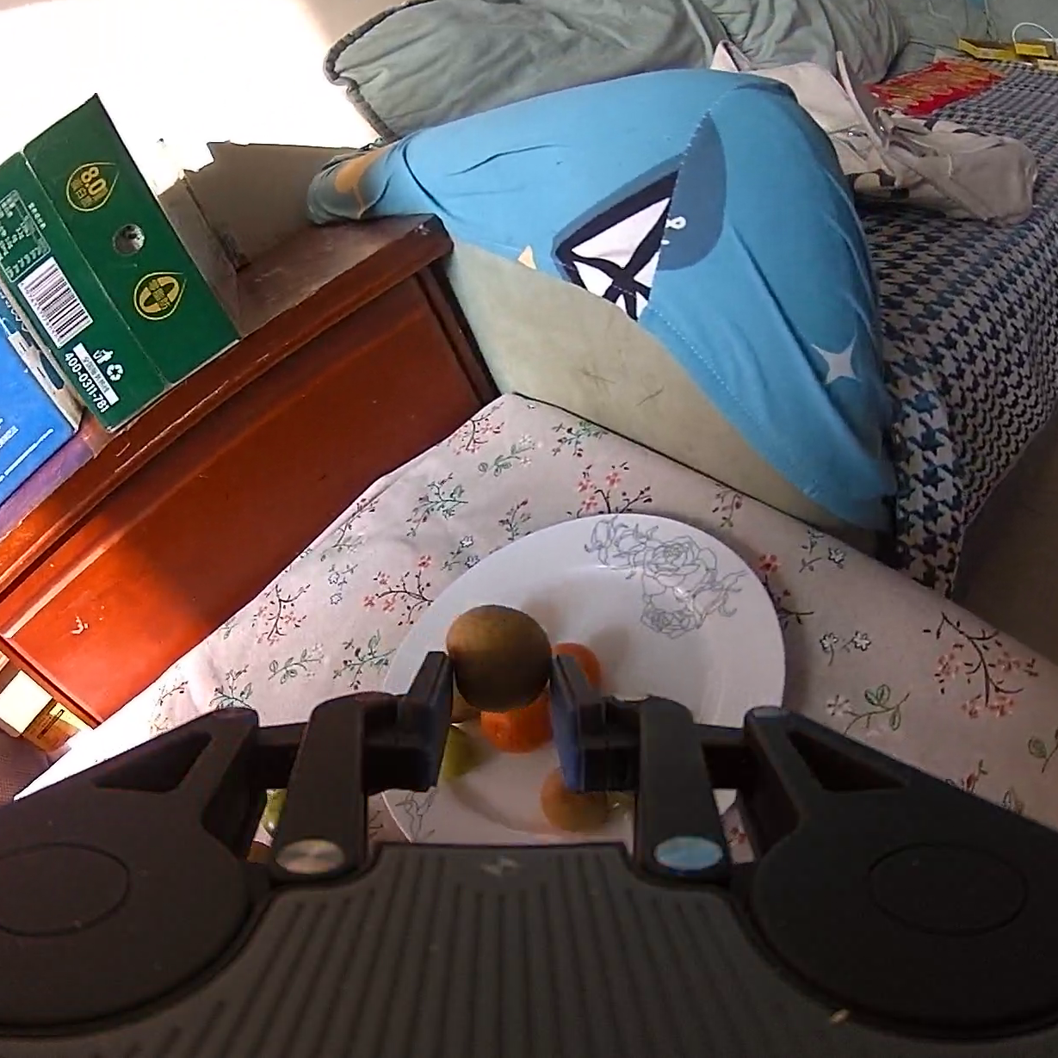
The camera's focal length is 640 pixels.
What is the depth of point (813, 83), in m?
0.491
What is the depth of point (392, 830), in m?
0.284
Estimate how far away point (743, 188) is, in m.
0.209
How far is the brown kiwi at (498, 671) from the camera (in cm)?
14.5
